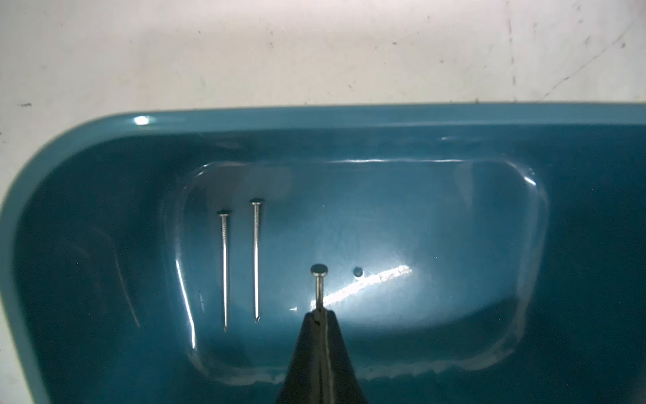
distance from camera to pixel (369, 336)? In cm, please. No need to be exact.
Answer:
around 15 centimeters
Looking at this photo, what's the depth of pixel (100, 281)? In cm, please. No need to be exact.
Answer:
around 9 centimeters
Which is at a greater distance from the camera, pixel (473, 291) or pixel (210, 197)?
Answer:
pixel (473, 291)
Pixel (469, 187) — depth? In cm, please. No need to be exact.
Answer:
around 13 centimeters
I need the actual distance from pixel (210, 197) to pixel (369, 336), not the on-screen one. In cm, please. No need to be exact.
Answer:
around 13 centimeters
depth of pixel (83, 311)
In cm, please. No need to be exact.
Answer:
around 9 centimeters
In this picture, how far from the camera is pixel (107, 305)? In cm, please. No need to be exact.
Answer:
around 10 centimeters
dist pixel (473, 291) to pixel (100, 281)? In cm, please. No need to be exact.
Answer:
around 20 centimeters
